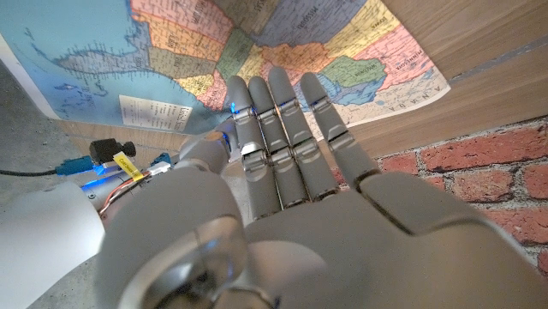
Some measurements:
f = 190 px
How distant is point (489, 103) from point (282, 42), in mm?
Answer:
363 mm.
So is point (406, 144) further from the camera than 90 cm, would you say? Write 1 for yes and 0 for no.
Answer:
0
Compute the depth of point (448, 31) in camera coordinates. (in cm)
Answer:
18.9 cm.
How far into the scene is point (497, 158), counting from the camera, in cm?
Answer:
38.9 cm.
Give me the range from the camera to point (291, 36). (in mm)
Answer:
189 mm.
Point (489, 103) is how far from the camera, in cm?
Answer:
31.0 cm.
